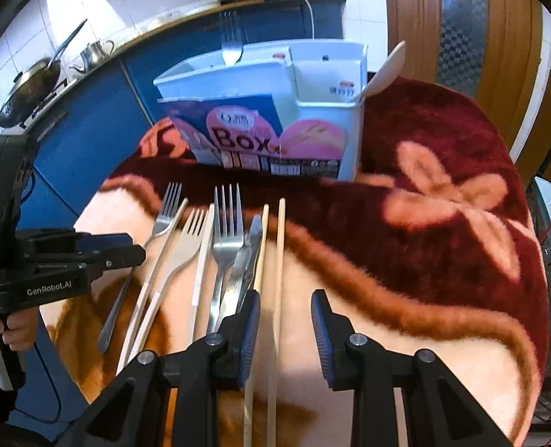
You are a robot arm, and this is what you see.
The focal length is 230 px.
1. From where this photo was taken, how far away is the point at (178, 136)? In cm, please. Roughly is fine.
32
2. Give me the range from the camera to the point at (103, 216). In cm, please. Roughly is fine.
25
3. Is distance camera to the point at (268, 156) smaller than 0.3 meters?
Yes
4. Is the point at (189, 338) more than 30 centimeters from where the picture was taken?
No
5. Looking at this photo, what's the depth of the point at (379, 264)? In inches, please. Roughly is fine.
6
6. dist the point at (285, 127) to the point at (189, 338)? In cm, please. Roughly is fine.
16
